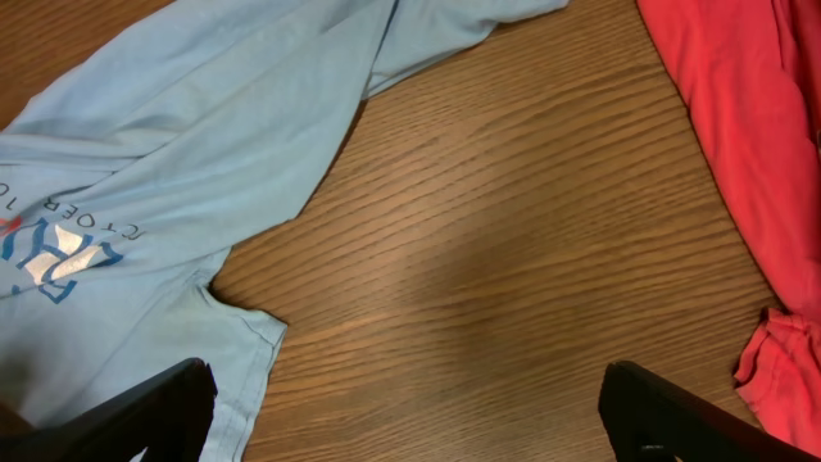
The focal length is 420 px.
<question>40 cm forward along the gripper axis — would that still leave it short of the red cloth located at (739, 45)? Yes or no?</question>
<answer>No.</answer>
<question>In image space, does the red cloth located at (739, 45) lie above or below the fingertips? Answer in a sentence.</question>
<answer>In the photo, the red cloth located at (739, 45) is above the fingertips.</answer>
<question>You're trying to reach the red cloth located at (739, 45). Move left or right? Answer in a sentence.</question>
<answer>For alignment with the red cloth located at (739, 45), the direction of travel is right.</answer>
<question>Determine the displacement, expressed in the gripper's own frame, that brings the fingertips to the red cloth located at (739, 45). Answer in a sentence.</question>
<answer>You'd move 24.4 cm to the right, 6.8 cm up and 26.3 cm forward.</answer>
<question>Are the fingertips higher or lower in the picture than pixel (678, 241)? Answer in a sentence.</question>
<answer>The fingertips are lower in the picture.</answer>
